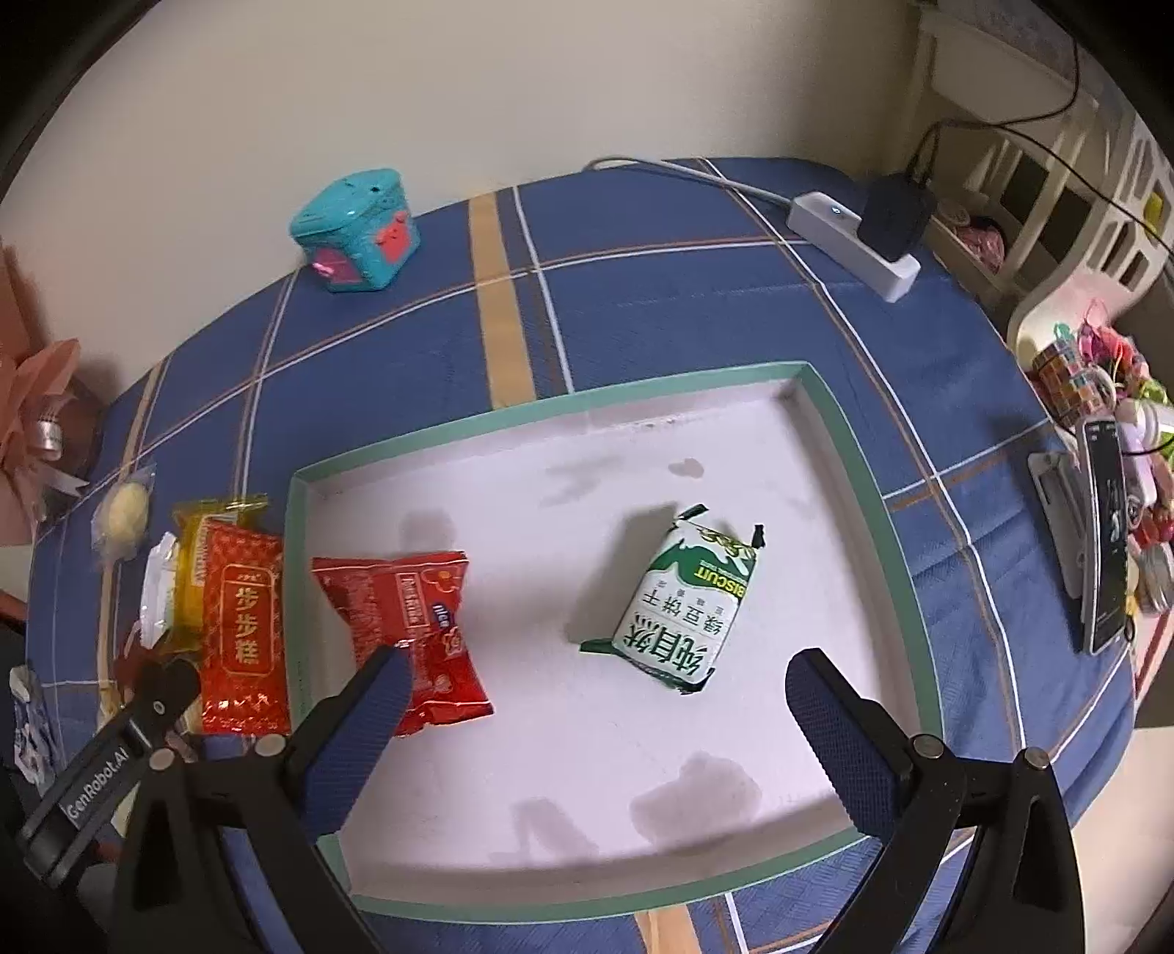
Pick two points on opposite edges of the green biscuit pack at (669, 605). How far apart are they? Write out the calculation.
Actual span ≈ 6.4 cm
Edge pixels: (642, 670), (703, 525)
Span in the image = √((703 - 642)² + (670 - 525)²) = 157 px
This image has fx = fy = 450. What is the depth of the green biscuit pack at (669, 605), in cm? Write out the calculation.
Depth = focal length × actual span / span in the image = 450 × 6.4 / 157 = 18.3 cm
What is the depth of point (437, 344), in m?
0.270
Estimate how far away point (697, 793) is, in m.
0.170
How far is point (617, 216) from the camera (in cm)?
31.2
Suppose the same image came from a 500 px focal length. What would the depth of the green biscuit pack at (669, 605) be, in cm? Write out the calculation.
Depth = focal length × actual span / span in the image = 500 × 6.4 / 157 = 20.4 cm
